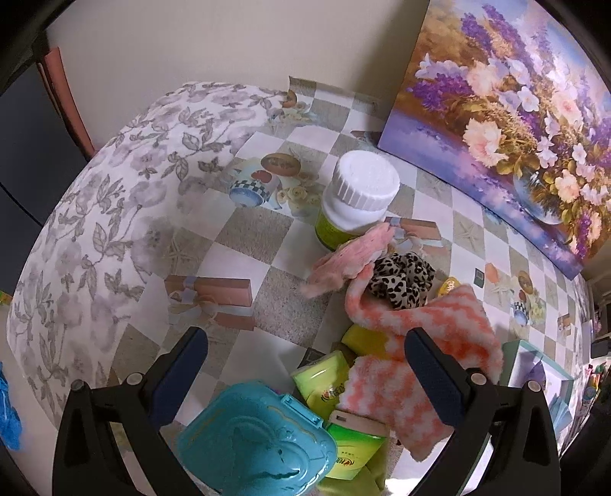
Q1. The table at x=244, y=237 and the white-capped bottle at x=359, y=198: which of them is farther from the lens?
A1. the table

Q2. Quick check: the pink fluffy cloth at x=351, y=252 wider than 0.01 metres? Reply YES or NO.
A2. YES

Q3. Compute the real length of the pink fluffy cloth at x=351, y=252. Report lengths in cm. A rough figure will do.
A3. About 9 centimetres, I think.

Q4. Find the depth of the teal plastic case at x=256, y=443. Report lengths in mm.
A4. It's 97 millimetres away.

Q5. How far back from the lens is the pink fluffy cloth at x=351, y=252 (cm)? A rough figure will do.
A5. It's roughly 17 centimetres from the lens.

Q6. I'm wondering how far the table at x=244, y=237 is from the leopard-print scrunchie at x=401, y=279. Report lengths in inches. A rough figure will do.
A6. roughly 6 inches

